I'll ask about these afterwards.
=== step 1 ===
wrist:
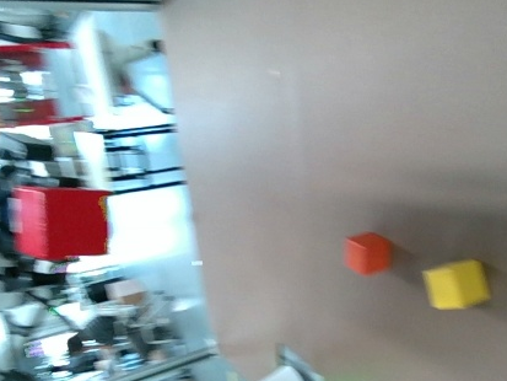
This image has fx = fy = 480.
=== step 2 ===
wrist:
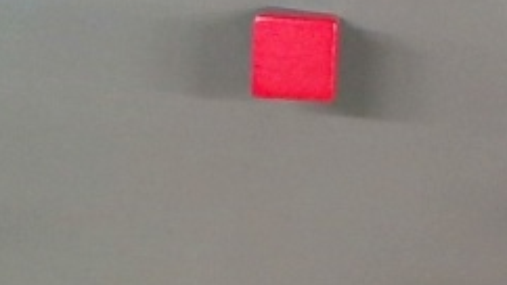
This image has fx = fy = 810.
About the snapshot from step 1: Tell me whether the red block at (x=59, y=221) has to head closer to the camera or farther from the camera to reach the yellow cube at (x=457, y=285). Farther
